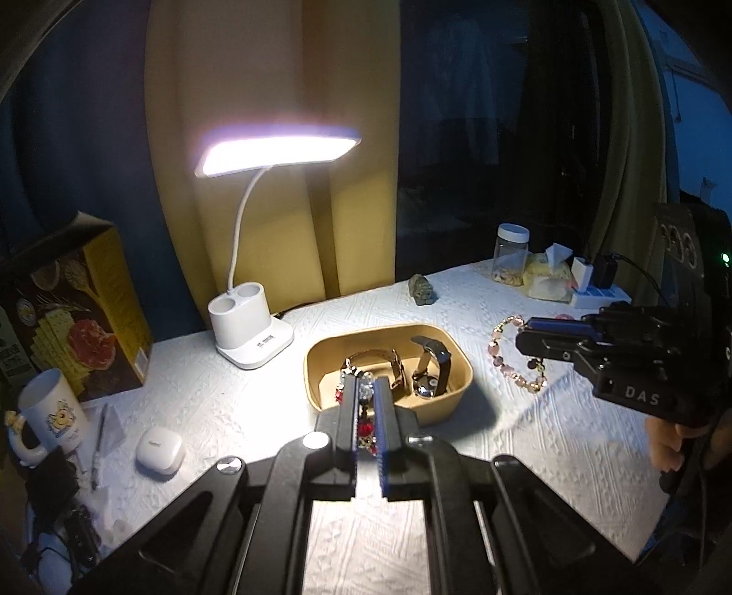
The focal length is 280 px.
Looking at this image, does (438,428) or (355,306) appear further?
(355,306)

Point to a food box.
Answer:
[77,311]

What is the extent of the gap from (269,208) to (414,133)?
1.043 feet

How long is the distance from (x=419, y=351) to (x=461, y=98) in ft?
1.83

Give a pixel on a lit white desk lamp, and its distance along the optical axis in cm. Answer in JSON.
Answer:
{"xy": [251, 338], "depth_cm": 38.5}

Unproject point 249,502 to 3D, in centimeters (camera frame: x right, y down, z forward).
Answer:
(-3.2, 5.4, 6.1)

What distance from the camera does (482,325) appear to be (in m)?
0.42

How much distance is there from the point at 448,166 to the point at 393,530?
2.065 ft

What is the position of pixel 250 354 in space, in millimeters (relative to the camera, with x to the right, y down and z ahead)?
(-152, 58, 357)

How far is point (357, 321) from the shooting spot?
0.44 metres

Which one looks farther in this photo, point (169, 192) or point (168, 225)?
point (168, 225)

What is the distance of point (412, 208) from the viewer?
1.775 feet

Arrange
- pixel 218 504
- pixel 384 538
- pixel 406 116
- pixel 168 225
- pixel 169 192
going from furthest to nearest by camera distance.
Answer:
pixel 406 116 → pixel 168 225 → pixel 169 192 → pixel 384 538 → pixel 218 504

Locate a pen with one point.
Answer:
[98,447]

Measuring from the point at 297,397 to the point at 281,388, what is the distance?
2.5 cm

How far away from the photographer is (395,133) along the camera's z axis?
347 mm

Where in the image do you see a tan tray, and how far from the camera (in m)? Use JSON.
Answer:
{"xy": [320, 361], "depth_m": 0.321}

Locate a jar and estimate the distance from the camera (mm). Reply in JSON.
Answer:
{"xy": [511, 256], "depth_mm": 488}

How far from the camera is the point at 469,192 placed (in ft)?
1.94

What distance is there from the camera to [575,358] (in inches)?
5.06

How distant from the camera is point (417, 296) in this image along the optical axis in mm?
467

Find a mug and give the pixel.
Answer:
(51, 411)

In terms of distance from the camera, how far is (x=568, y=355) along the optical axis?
13.4 centimetres
